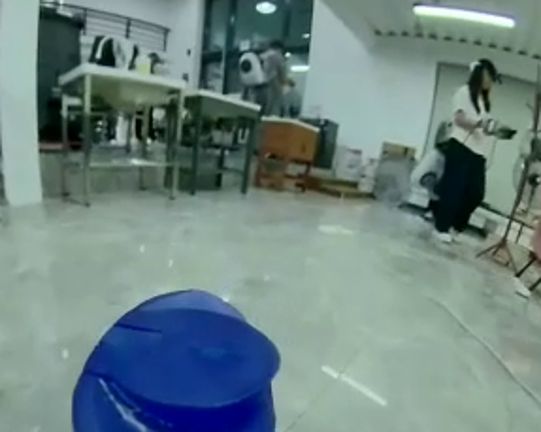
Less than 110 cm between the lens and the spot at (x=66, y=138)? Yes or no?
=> No
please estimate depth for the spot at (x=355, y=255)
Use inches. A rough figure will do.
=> 57 in
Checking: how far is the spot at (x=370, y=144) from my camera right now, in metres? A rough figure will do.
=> 5.39 m
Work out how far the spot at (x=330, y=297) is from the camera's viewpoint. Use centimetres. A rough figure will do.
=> 91 cm
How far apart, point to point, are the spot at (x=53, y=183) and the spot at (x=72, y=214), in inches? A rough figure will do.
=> 23 in
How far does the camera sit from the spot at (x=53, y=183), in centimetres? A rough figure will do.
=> 159 cm
